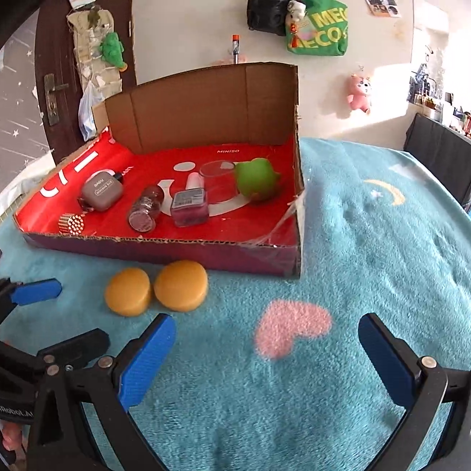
Which way the box at (178, 250) moves to reach the green toy, left or right in the image: right.
If the robot picked up the pink heart, it would carry it to the box at (178, 250) by moving it to the left in the frame.
the green toy is the destination; in depth from the camera, the pink heart goes farther
the green toy is the destination; in depth from the camera, the box at (178, 250) goes farther
